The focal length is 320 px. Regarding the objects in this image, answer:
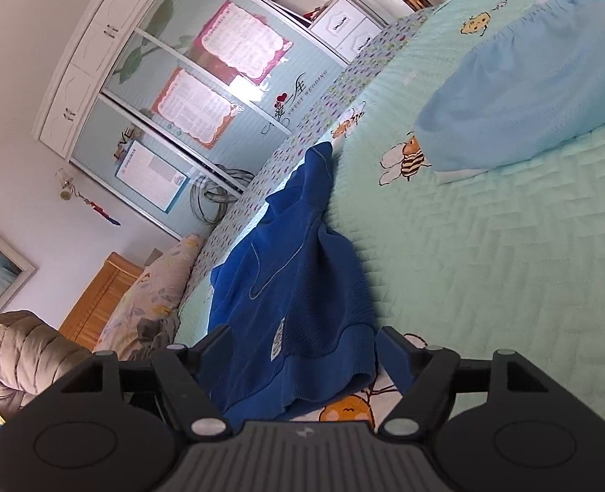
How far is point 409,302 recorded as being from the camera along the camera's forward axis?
0.808 ft

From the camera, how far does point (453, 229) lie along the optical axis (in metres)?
0.249

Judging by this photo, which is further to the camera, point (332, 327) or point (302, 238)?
point (302, 238)

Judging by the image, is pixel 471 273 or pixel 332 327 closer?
pixel 471 273

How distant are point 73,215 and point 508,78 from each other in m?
2.775

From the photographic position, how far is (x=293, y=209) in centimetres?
56.1

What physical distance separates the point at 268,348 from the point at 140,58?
2.678 m

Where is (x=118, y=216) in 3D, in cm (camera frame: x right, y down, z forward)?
(-160.0, -26.0, 253.7)

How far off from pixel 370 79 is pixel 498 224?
80.5 cm

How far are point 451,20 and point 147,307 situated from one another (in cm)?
152.1

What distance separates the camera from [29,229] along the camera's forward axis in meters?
1.741

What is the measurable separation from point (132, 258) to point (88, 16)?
2.136m

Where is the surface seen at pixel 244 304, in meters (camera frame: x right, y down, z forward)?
(-0.100, 0.100, 0.552)

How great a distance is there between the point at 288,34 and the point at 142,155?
5.074 ft

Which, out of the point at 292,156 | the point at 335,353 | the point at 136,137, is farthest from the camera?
the point at 136,137

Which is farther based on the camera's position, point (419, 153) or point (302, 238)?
point (302, 238)

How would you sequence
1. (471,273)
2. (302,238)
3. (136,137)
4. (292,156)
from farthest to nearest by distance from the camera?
(136,137) → (292,156) → (302,238) → (471,273)

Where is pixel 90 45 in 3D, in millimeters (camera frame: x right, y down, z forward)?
(-1778, -1687, 1931)

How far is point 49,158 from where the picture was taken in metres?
2.279

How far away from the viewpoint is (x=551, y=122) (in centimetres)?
18.8

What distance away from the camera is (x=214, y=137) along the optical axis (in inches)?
97.61

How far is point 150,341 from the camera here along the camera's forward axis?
110.7cm

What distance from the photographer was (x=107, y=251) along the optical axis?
2205 mm
